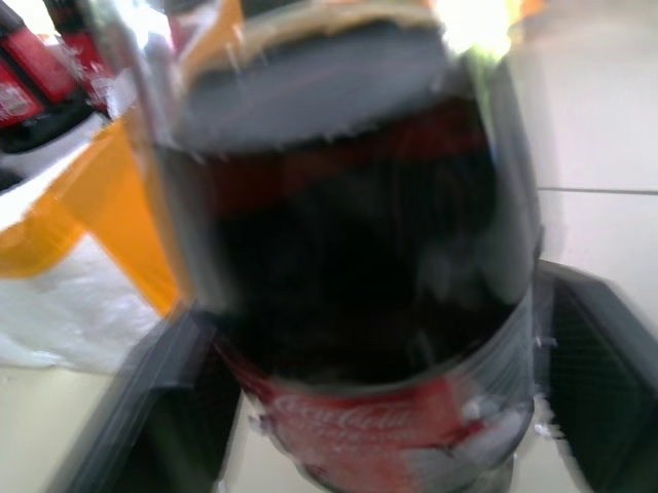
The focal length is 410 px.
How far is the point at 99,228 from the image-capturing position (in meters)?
0.13

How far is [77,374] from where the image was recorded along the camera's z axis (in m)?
0.20

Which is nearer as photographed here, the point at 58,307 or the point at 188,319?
the point at 188,319

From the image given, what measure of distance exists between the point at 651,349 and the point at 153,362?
7.2cm

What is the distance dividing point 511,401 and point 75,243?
13.1 cm

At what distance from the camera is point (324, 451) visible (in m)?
0.06

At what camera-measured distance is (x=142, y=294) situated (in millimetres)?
150

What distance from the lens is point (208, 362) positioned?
0.208 feet

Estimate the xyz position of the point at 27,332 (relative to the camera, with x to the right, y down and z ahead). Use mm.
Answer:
(-129, 38, 173)

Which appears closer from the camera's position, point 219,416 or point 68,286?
point 219,416

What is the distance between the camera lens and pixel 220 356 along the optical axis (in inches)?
2.61

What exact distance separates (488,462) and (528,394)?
0.041 ft

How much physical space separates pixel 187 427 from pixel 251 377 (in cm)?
1.2

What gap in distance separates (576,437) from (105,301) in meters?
0.15

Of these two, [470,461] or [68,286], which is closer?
[470,461]

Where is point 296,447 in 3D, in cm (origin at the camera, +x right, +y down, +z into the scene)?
(-0.4, 3.2, 6.4)

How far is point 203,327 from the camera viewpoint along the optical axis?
2.67 inches

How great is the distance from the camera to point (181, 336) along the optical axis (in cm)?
6.6

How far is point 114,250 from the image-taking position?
13.7 centimetres

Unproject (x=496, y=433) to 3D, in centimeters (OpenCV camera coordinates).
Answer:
(2.6, 2.8, 6.0)

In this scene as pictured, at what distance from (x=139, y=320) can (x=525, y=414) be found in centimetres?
14.2
